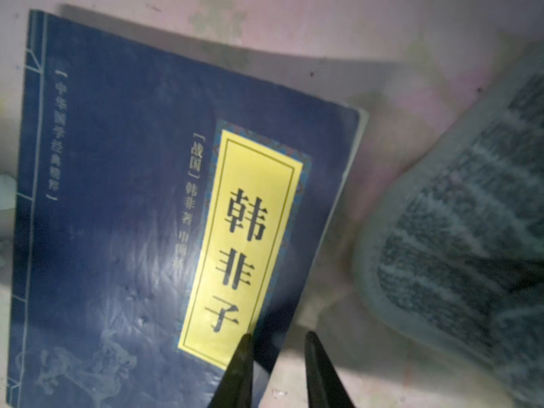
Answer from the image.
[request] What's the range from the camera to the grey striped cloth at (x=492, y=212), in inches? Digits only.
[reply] 3.0
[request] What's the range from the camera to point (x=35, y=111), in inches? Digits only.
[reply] 3.5
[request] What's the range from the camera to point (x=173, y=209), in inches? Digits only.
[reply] 3.4
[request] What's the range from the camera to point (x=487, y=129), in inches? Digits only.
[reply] 3.0
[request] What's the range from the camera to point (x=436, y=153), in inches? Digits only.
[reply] 3.1
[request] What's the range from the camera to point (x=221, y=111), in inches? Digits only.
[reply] 3.0
